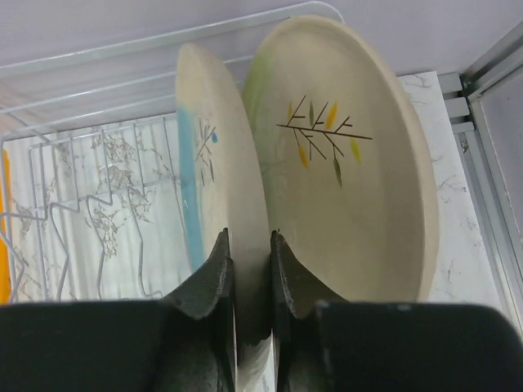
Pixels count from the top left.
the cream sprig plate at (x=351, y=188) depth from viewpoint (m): 0.169
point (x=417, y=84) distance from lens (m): 0.341
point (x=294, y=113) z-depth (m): 0.205
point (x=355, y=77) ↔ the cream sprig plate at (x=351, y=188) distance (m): 0.056
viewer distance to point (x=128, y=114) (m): 0.320
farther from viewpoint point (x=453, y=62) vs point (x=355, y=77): point (x=453, y=62)
